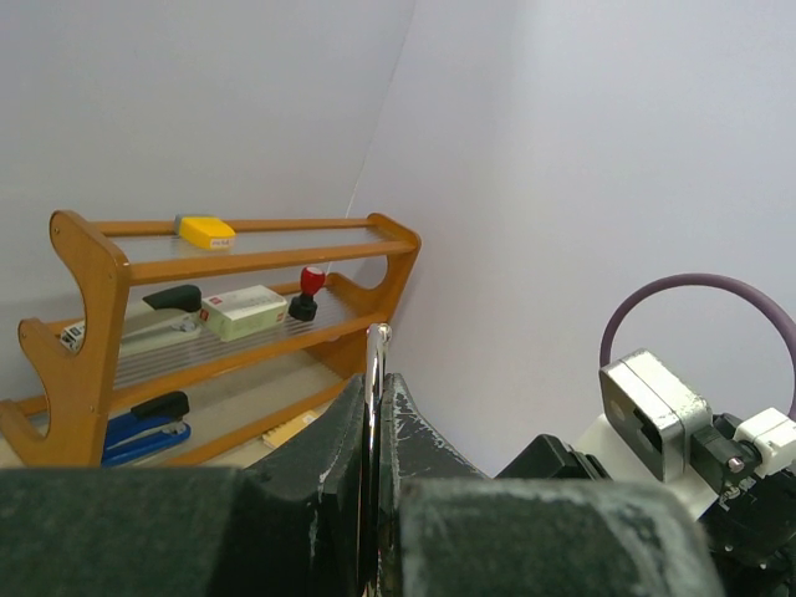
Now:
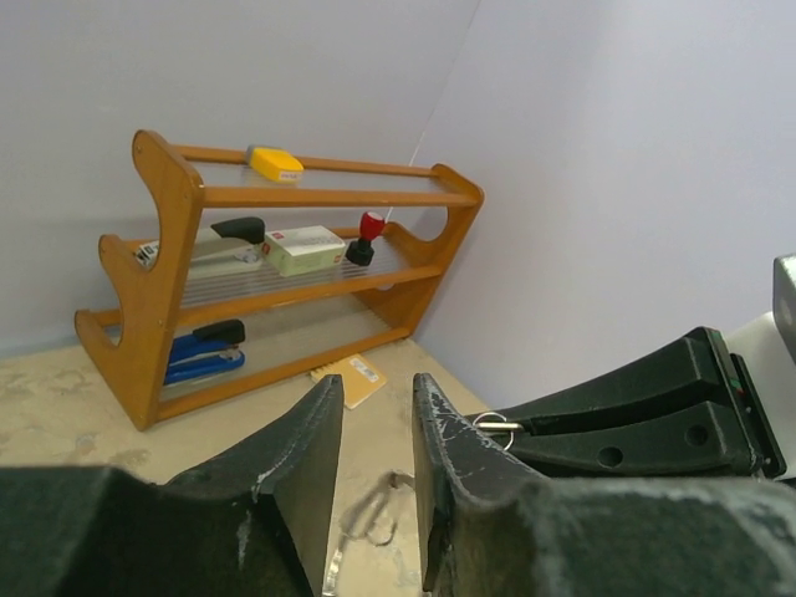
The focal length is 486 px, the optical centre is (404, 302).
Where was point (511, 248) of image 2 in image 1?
[453, 288]
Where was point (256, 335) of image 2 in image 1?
[202, 404]
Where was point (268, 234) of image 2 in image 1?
[205, 300]
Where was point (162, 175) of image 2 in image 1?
[83, 255]
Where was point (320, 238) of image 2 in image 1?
[260, 298]
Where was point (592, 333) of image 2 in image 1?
[540, 364]
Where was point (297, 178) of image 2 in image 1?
[230, 244]
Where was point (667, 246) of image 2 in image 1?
[597, 274]
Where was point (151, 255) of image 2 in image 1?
[77, 337]
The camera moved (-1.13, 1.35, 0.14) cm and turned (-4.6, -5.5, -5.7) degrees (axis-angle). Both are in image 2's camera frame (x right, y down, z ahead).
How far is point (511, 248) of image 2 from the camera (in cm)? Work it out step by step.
Same point in image 1: (453, 288)
Lens distortion: small
Corrected for the turn = (453, 288) rotated by (4.6, 5.5, 5.7) degrees = (504, 256)
Disparity in y = 256 - 248 = 8 px, too small to triangulate
Estimated depth ~ 81.0 cm
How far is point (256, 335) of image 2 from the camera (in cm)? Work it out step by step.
Same point in image 1: (202, 404)
Lens distortion: small
Corrected for the turn = (202, 404) rotated by (4.6, 5.5, 5.7) degrees = (250, 344)
Disparity in y = 344 - 335 = 9 px, too small to triangulate
Estimated depth ~ 73.6 cm
